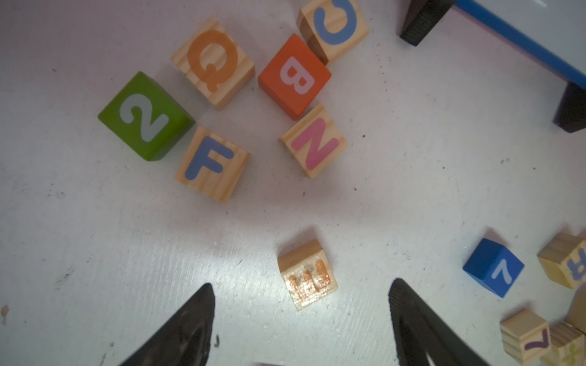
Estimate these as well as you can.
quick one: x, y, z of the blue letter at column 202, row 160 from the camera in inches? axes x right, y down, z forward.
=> -1.9, -0.4, 4.3
